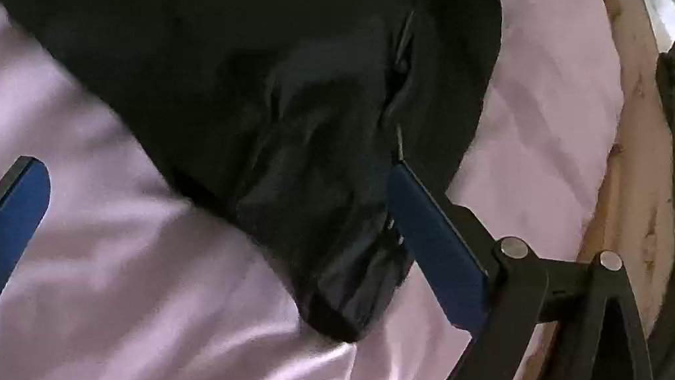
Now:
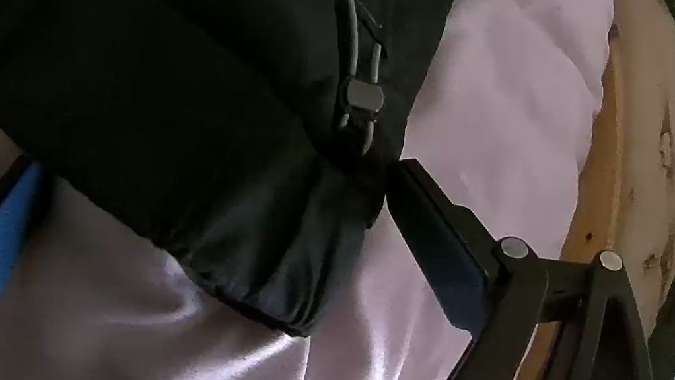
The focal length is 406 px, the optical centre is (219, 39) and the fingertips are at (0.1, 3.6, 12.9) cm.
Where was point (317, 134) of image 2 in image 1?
[376, 231]
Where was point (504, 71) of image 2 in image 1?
[502, 196]
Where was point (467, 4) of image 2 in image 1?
[481, 142]
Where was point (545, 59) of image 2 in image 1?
[539, 185]
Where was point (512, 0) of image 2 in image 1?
[518, 139]
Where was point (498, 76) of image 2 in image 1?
[497, 200]
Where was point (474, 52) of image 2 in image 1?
[479, 184]
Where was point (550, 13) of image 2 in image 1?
[551, 145]
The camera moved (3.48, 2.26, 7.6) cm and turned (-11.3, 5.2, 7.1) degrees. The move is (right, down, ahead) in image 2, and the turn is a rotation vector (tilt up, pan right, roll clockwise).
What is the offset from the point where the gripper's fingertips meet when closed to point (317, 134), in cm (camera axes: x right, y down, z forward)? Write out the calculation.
Match in image 1: (376, 231)
Lens distortion: too large to triangulate
Depth ≈ 10.7 cm
Right of the camera ≈ 2.7 cm
Down from the camera ≈ 2.6 cm
Offset = (right, down, depth) - fingertips = (2.7, 2.6, 10.7) - (0.1, 3.6, 12.9) = (2.6, -1.0, -2.2) cm
Would the fingertips close on that exact spot? maybe
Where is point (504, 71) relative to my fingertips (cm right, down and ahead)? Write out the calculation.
Match in image 1: (502, 196)
Lens distortion: too large to triangulate
Depth ≈ 19.7 cm
Right of the camera ≈ 16.9 cm
Down from the camera ≈ 1.9 cm
Offset = (right, down, depth) - fingertips = (16.9, 1.9, 19.7) - (0.1, 3.6, 12.9) = (16.8, -1.7, 6.8) cm
Would the fingertips close on that exact spot? no
